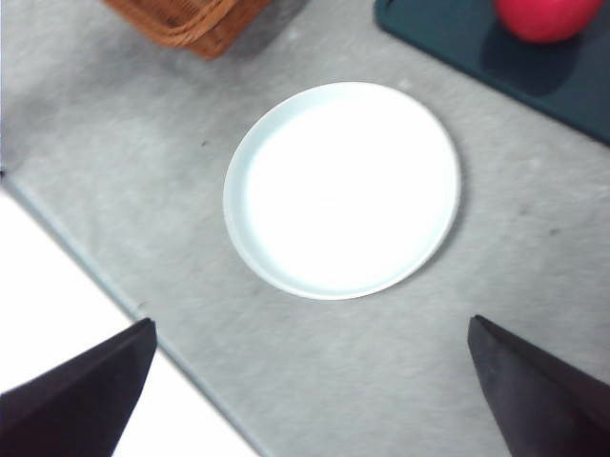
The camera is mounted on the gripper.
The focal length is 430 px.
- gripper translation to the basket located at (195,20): 10.1 cm left, then 10.4 cm up, then 30.9 cm forward.
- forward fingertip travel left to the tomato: 24.4 cm.
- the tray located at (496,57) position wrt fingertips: 15.1 cm right, then 7.4 cm up, then 27.9 cm forward.
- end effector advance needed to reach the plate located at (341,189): 23.6 cm.
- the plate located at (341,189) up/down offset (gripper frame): 2.7 cm down.
